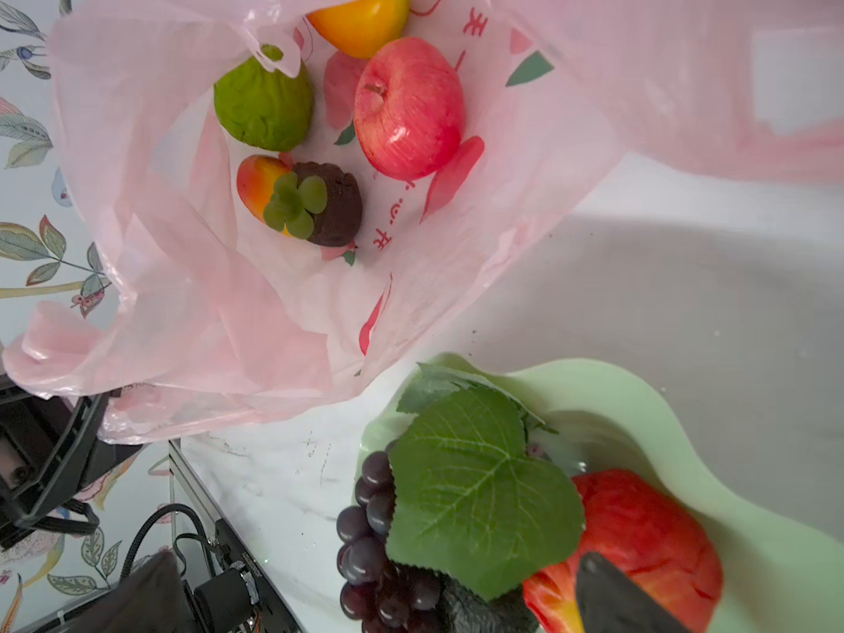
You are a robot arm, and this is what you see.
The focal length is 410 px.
If every pixel's y were replaced by height minus y, which side would the pink plastic bag at (258, 328) land on, left or right?
Left
Cutting the print down the middle and keeping only the right piece, would you still have most of the pink plastic bag at (258, 328)?
No
